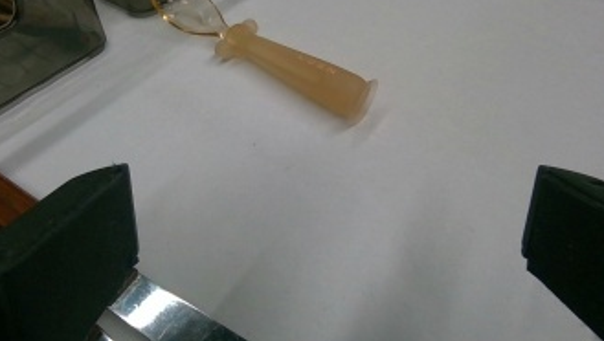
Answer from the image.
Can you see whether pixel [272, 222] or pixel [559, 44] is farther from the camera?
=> Pixel [559, 44] is further away.
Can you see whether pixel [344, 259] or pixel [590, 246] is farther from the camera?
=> Pixel [344, 259] is further away.
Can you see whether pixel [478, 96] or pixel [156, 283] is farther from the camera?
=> Pixel [478, 96] is further away.
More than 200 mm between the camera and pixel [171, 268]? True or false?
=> False
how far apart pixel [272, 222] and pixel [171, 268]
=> The distance is about 37 mm.
